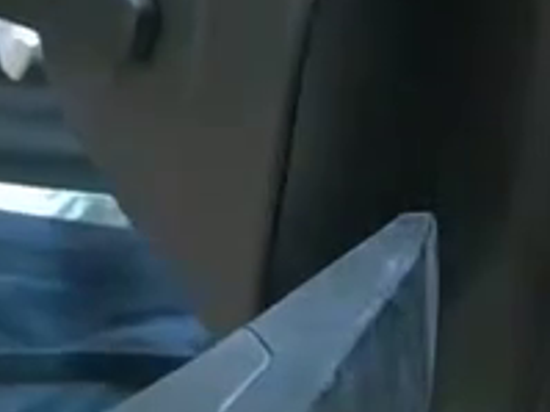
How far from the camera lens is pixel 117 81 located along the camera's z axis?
15.8cm

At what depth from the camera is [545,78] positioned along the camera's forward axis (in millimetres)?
108

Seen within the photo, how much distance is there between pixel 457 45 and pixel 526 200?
2.6cm

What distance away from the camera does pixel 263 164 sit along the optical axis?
129 millimetres

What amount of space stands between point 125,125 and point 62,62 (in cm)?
1.9

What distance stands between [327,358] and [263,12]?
6.4cm

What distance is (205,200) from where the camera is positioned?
144 millimetres

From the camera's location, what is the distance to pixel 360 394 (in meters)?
0.08

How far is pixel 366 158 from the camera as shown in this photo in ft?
0.45

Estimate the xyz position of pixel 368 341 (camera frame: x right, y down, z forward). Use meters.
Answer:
(0.008, 0.011, 0.077)

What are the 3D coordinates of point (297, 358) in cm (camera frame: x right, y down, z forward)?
(0.2, 1.1, 7.2)

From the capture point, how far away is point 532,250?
10.8cm

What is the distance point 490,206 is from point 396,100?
0.02 meters

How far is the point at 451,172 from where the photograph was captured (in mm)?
126

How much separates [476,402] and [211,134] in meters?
0.06

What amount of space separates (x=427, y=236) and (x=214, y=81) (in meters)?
0.05

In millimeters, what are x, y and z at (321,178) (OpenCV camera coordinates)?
(7, -4, 139)

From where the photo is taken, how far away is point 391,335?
83 millimetres
